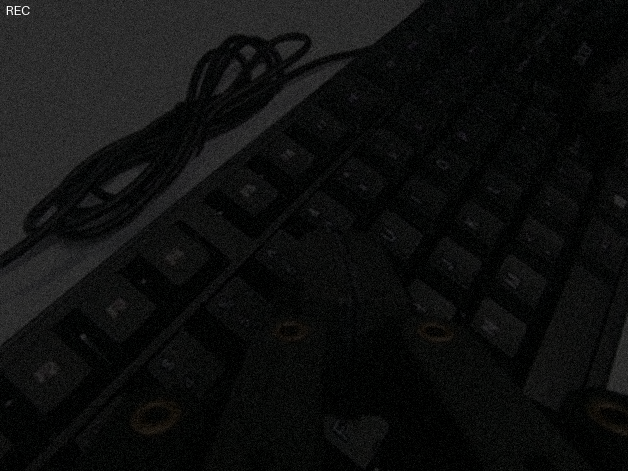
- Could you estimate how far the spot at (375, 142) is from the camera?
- Around 14.6 centimeters.
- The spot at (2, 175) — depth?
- Around 13.6 centimeters.
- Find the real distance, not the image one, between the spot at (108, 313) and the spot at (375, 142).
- Around 9.8 centimeters.
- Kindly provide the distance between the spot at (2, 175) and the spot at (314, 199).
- Around 10.4 centimeters.
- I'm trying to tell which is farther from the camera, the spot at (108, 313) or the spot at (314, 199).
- The spot at (314, 199).
